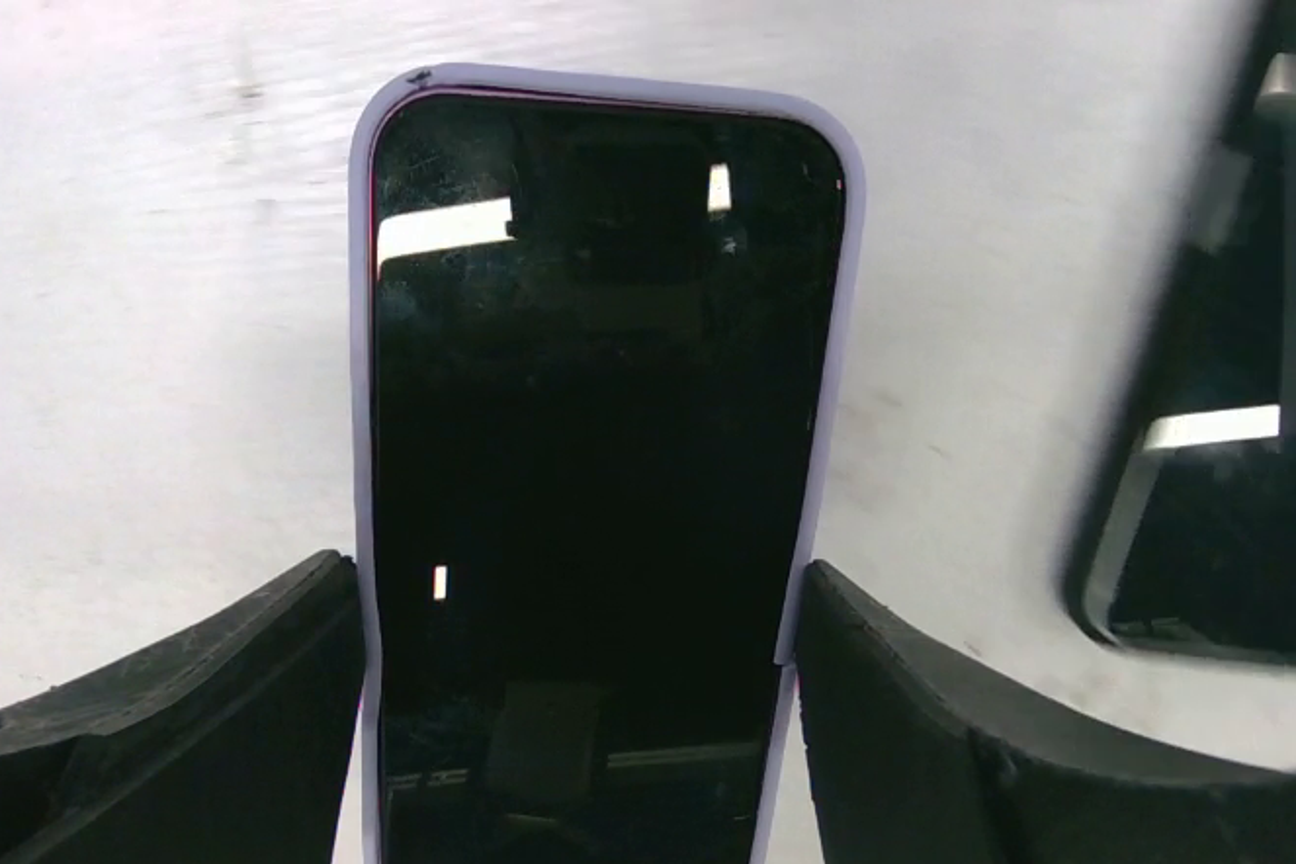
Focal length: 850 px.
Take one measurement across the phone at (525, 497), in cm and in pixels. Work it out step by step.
Real size ≈ 7.2 cm
Edges: (356, 483), (814, 523)
Size in the image = √((814 - 356)² + (523 - 483)²) = 460 px
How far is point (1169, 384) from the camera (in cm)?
17.0
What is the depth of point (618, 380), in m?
0.126
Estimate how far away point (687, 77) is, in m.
0.163
